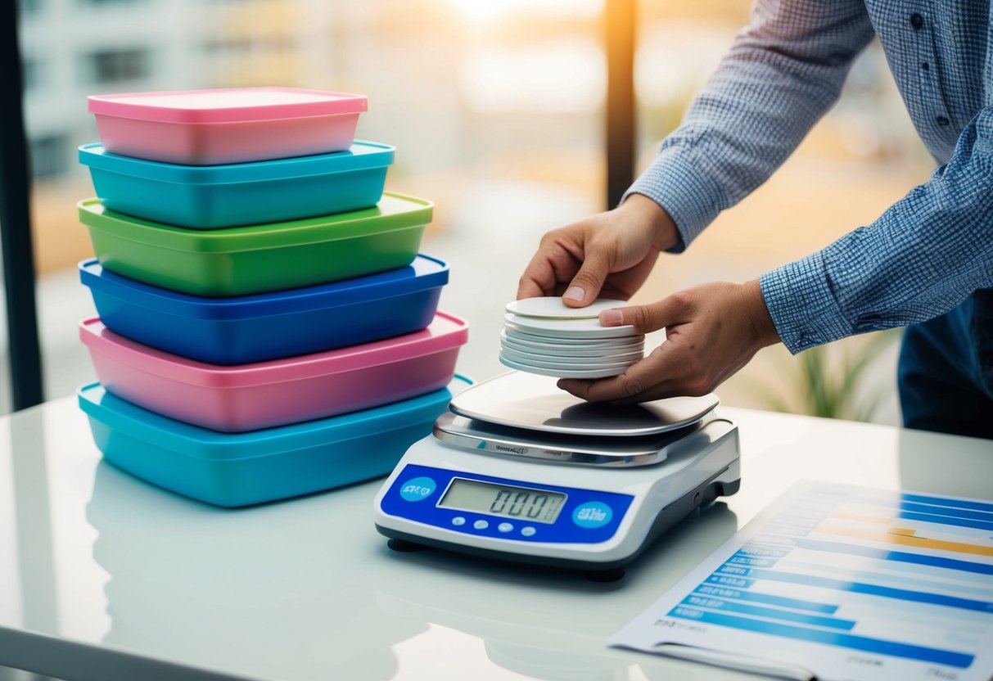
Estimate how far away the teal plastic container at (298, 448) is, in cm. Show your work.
Endpoints: (78, 392), (471, 382)
True span ≈ 27.4 cm
Span in the image = √((471 - 78)² + (392 - 382)²) = 393 px
Focal length ≈ 2300 px
Depth = focal length · true span / span in the image = 2300 · 27.4 / 393 = 160.4 cm
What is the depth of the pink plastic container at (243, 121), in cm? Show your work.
Endpoints: (96, 121), (367, 110)
True span ≈ 18.7 cm
Span in the image = √((367 - 96)² + (121 - 110)²) = 271 px
Depth = focal length · true span / span in the image = 2300 · 18.7 / 271 = 158.7 cm
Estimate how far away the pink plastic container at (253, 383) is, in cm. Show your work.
Endpoints: (88, 354), (466, 344)
True span ≈ 26.4 cm
Span in the image = √((466 - 88)² + (354 - 344)²) = 378 px
Depth = focal length · true span / span in the image = 2300 · 26.4 / 378 = 160.6 cm
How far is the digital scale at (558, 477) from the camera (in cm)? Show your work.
Endpoints: (401, 456), (735, 493)
True span ≈ 21.8 cm
Span in the image = √((735 - 401)² + (493 - 456)²) = 336 px
Depth = focal length · true span / span in the image = 2300 · 21.8 / 336 = 149.2 cm
